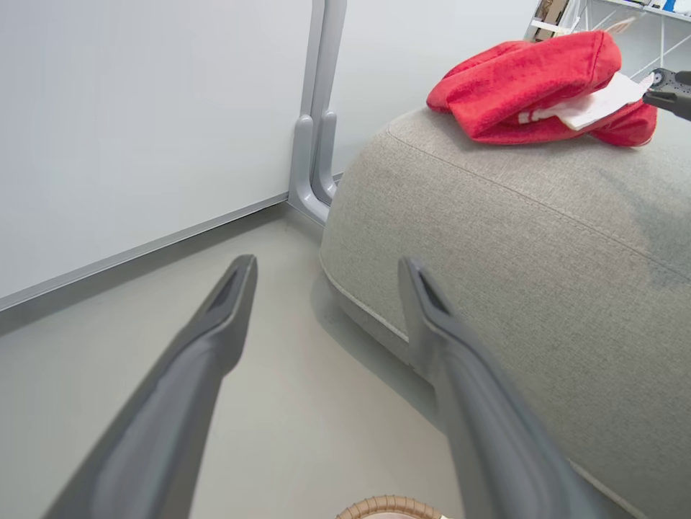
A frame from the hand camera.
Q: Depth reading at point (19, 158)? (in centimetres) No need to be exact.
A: 34 centimetres
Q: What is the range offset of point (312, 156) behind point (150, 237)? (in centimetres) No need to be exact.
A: 20 centimetres
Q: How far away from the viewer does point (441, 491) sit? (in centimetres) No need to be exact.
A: 44 centimetres
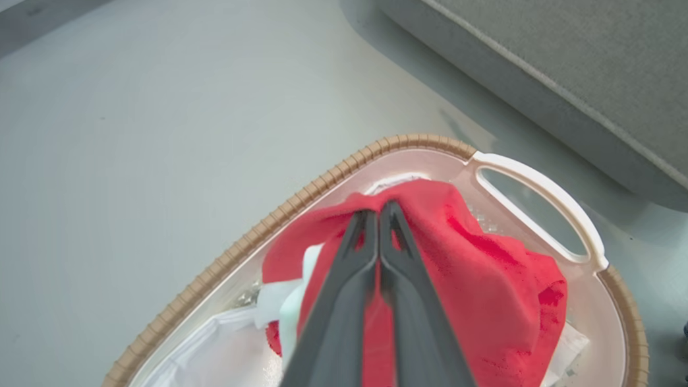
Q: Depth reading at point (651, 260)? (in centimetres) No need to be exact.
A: 37 centimetres
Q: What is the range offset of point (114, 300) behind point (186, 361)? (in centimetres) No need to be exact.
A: 13 centimetres
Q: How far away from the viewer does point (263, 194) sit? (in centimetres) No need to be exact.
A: 37 centimetres
